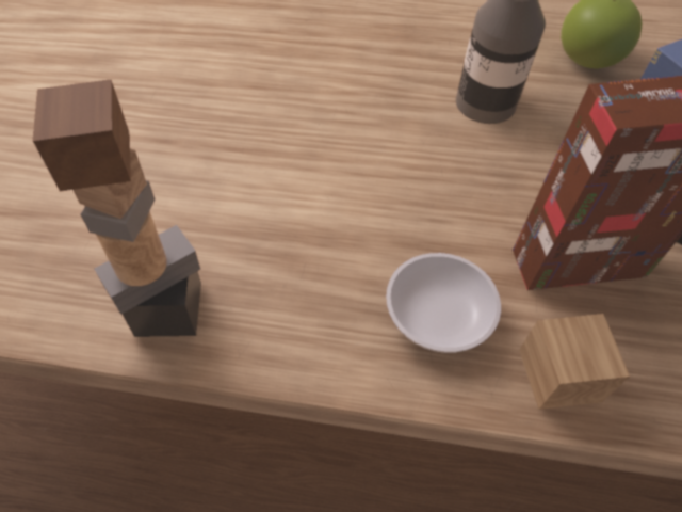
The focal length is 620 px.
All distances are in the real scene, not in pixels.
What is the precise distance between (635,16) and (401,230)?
12.02 inches

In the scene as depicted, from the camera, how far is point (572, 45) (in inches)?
23.63

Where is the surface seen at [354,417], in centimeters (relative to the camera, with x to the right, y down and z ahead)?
(0.9, 11.1, 42.6)

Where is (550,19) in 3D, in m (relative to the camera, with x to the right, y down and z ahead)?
(0.223, -0.252, 0.672)

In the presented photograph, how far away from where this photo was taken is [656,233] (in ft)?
1.433

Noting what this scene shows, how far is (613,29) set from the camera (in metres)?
0.577

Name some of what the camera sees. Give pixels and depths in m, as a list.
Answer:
- bowl (443,302): 0.468 m
- cube (82,134): 0.281 m
- box (635,176): 0.378 m

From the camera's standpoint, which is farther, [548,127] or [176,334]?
[548,127]

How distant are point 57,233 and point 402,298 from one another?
28.7 cm

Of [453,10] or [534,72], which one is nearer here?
[534,72]

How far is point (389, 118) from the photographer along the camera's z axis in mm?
582

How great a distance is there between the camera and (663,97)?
0.356 m

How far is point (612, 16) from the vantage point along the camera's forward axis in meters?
0.576

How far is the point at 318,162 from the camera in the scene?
54.8 cm

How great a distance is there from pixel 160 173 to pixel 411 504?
68.4 cm

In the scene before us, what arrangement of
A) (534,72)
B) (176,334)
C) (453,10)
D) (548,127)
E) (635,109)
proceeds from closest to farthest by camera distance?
(635,109) < (176,334) < (548,127) < (534,72) < (453,10)

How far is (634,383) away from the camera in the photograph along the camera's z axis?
1.447 feet

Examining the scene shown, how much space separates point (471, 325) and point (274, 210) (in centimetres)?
18.6
